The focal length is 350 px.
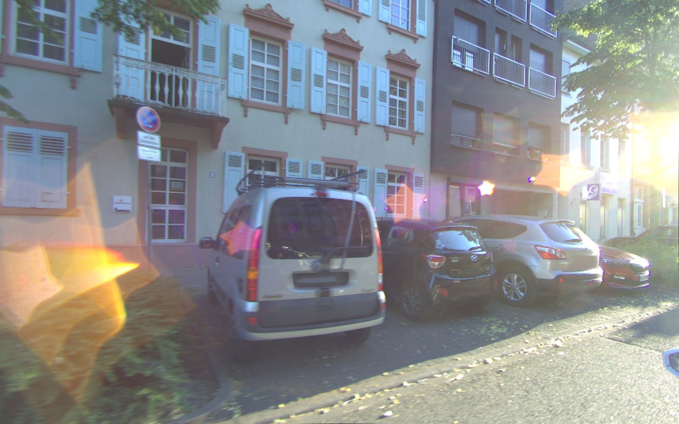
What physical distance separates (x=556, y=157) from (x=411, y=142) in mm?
9324

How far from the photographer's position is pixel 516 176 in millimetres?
15840

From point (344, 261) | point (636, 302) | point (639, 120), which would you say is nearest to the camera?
point (344, 261)

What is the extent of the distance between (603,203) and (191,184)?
22.4 m

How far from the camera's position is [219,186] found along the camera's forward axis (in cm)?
942

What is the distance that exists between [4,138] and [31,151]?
1.59 ft

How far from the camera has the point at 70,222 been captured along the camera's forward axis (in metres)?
7.79

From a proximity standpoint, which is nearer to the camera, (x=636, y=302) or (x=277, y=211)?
(x=277, y=211)

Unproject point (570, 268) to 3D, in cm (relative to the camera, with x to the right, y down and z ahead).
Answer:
(385, 86, 586)

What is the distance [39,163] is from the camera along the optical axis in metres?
7.48

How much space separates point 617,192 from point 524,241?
2045cm

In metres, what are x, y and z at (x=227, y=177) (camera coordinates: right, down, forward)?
(-3.12, -0.97, 9.46)

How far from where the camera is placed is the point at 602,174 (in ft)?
65.1

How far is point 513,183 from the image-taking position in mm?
16006

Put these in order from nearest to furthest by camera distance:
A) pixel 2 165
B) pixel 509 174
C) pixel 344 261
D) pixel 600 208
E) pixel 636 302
pixel 344 261, pixel 636 302, pixel 2 165, pixel 509 174, pixel 600 208

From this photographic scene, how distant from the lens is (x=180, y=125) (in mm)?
8896

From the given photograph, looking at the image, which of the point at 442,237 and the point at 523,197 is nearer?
the point at 442,237

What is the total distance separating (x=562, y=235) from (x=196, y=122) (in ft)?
27.9

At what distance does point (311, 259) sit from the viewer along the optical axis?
3383 mm

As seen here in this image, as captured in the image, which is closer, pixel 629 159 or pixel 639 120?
pixel 639 120

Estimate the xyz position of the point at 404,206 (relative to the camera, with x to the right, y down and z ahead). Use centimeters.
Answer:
(232, -29, 1295)

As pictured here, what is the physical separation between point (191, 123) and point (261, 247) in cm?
704

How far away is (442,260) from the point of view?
5283mm
